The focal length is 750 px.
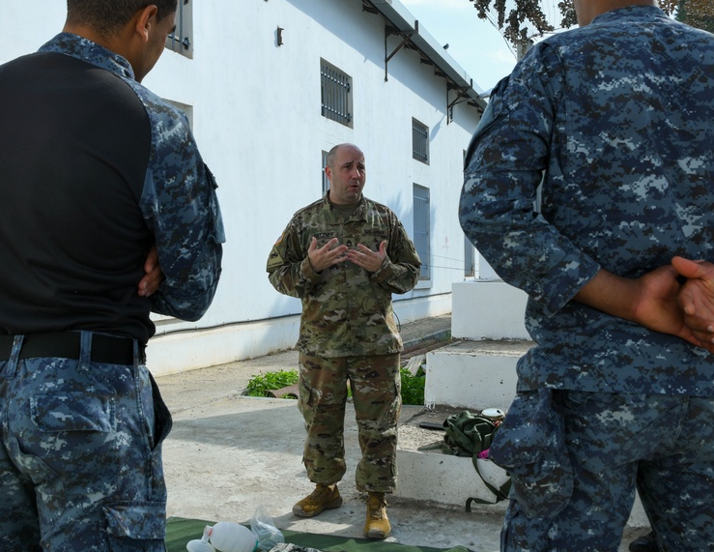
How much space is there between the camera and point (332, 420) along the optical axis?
13.0 ft

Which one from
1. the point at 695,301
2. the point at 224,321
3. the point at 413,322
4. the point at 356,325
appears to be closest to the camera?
the point at 695,301

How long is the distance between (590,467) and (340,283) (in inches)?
97.5

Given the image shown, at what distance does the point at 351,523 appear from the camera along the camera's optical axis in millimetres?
3914

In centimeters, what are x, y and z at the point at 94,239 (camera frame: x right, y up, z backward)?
(-54, 8, -155)

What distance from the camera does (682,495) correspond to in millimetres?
1616

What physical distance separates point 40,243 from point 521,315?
16.2 feet

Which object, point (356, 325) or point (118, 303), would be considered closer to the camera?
point (118, 303)

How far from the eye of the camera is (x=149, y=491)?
1613mm

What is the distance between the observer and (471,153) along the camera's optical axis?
1.75m

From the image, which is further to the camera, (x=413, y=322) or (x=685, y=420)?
(x=413, y=322)

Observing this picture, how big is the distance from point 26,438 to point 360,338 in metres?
2.47

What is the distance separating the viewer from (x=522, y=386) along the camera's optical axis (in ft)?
5.59

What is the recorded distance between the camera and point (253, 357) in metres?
10.3

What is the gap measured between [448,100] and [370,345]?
17635 mm

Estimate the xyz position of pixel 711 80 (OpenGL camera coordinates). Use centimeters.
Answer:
(77, 43, -164)

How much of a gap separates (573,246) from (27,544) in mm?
1348

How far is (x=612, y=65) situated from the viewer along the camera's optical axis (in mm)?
1647

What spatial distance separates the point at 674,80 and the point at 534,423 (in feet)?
2.65

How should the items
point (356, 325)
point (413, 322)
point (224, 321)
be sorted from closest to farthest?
point (356, 325) → point (224, 321) → point (413, 322)

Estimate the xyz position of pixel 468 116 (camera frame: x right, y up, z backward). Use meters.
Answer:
(3.38, 4.86, -22.86)

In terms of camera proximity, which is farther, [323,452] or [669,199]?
[323,452]

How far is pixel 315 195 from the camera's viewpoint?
12229 millimetres
